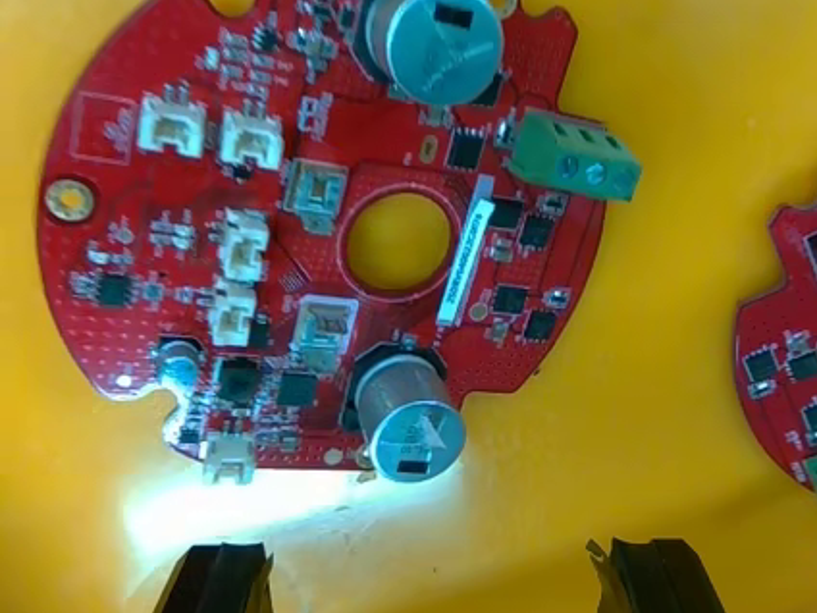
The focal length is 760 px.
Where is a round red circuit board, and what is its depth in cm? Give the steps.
Position in the image: (149, 255)
Edges: (39, 247), (507, 169)
Span in pixels = √((507 - 39)² + (247 - 169)²) = 474 px
Physical span ≈ 7.3 cm
Distance = focal length · physical span / span in pixels = 760 · 7.3 / 474 = 11.7 cm
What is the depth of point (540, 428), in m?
0.15
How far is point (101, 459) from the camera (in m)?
0.14
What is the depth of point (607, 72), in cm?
12.8
